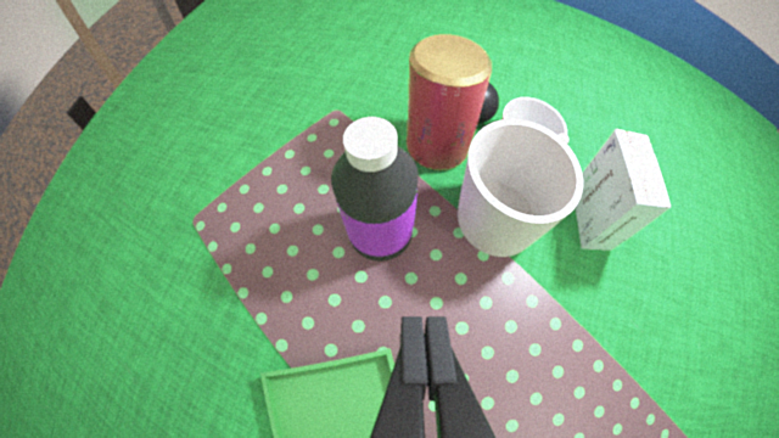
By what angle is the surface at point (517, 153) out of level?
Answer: 86°
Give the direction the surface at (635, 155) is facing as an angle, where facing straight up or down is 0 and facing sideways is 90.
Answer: 0°
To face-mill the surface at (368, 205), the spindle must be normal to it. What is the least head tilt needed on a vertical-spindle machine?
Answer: 59°
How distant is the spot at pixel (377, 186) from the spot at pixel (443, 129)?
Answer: 0.108 metres
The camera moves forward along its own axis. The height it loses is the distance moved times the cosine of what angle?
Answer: 25°
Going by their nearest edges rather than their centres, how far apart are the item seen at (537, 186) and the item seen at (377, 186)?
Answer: 0.038 metres
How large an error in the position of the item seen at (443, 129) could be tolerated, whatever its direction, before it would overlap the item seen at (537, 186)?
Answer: 0.021 metres
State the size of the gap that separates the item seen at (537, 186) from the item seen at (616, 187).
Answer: 0.032 metres
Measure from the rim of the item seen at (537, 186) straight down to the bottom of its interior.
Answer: 0.084 metres
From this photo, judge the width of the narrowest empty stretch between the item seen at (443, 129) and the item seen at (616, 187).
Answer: 0.119 metres
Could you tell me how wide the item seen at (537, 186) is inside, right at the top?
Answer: 0.082 metres
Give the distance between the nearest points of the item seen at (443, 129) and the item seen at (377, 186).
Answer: 0.051 metres
